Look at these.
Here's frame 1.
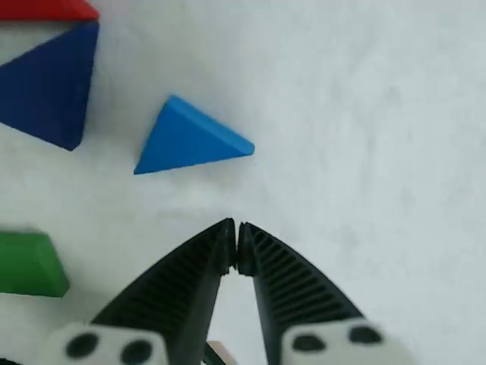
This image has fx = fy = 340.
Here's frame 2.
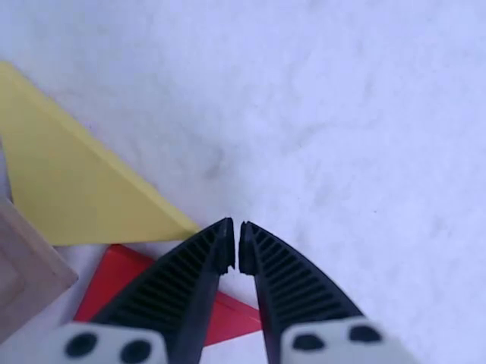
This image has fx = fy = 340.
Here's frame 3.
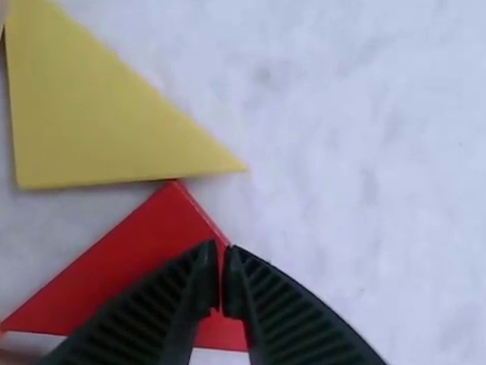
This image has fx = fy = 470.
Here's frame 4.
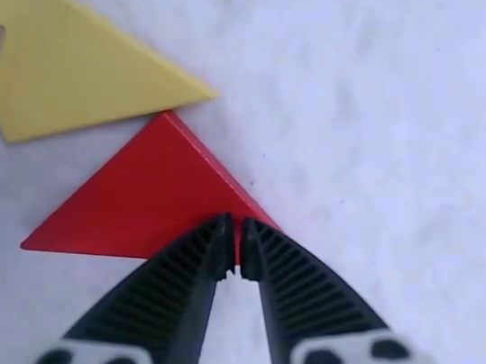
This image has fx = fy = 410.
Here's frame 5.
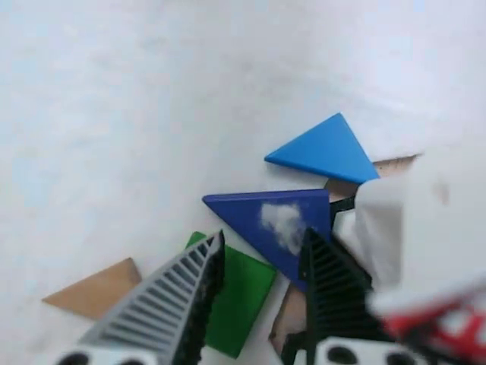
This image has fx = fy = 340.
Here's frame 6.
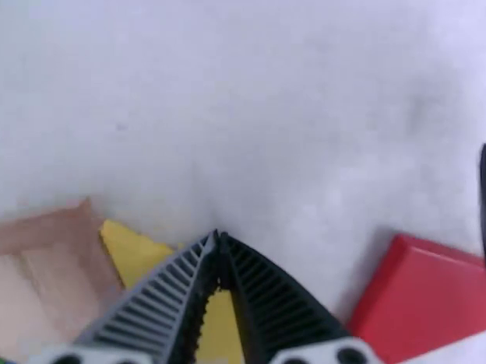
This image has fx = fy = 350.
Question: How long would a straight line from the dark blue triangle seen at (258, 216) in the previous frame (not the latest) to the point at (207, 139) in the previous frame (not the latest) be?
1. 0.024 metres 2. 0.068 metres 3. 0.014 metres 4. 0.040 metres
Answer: 4

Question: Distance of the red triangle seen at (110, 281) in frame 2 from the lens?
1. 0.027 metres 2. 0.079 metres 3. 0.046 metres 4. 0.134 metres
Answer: 4

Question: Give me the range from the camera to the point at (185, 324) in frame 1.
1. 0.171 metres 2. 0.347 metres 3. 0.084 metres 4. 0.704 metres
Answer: 3

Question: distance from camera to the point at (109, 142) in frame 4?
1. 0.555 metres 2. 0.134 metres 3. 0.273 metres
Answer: 2

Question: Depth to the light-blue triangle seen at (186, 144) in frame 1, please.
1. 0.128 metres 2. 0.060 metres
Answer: 1

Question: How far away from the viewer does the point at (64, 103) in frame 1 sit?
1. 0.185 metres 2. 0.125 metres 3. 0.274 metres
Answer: 2

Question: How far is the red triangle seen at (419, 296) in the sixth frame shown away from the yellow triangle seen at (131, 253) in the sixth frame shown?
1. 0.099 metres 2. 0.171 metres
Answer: 1

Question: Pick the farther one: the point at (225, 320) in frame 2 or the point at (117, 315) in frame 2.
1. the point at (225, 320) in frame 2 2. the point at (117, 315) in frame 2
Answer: 1

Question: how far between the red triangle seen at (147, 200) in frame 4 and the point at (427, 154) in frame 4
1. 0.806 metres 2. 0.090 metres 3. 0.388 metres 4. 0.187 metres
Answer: 2

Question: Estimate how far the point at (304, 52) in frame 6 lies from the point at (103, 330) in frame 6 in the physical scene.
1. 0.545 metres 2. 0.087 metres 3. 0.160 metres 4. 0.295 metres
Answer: 2

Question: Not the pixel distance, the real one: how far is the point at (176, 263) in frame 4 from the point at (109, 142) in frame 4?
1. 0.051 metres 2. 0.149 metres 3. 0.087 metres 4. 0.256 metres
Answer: 1

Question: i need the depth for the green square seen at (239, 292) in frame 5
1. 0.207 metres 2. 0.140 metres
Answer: 2

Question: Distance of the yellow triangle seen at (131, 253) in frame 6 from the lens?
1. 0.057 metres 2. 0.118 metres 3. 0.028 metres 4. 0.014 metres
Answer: 2

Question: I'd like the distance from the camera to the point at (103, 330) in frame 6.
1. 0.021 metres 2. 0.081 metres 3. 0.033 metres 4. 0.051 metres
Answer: 2

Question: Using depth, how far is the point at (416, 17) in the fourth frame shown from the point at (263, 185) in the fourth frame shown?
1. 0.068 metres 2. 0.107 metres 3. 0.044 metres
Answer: 1

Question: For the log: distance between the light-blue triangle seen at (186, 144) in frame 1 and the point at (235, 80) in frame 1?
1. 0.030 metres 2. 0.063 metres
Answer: 1

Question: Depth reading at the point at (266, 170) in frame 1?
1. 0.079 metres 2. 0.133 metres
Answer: 2

